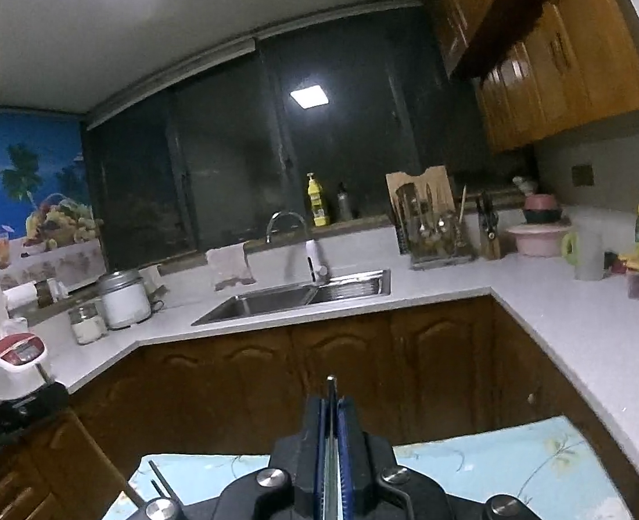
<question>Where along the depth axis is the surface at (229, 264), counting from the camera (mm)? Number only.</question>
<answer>1832</answer>
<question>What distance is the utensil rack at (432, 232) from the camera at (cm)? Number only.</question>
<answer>144.5</answer>
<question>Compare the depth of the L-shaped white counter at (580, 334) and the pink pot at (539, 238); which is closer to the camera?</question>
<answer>L-shaped white counter</answer>
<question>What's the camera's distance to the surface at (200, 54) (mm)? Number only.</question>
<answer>1828</answer>
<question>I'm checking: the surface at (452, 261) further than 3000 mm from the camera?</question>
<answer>No.</answer>
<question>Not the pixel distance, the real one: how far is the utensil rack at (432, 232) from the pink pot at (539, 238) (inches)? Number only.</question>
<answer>18.1</answer>
